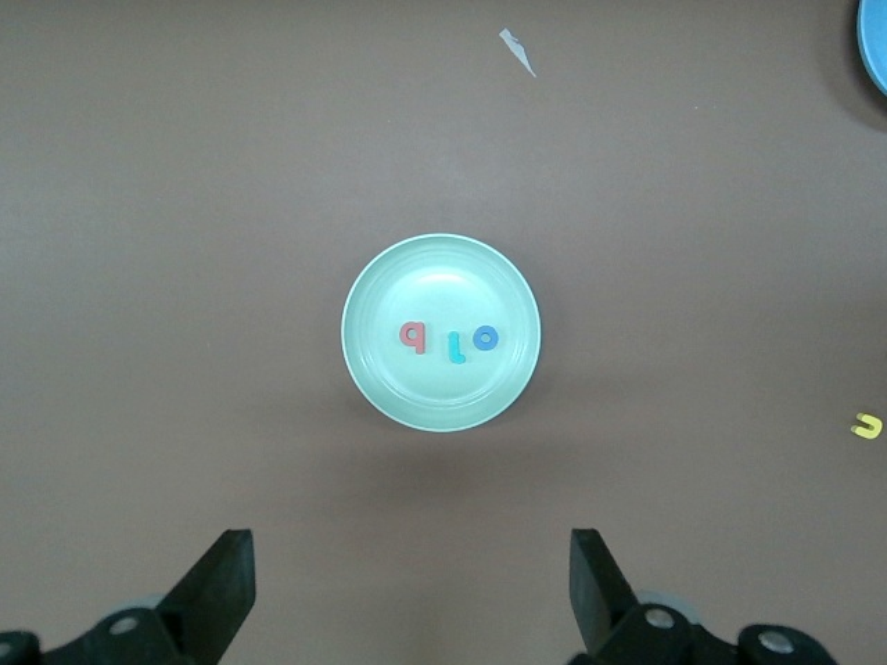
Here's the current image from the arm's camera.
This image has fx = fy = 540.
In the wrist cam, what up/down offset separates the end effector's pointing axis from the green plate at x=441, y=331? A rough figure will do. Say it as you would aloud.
four centimetres up
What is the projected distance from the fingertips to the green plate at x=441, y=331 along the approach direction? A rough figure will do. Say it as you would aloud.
thirty-nine centimetres
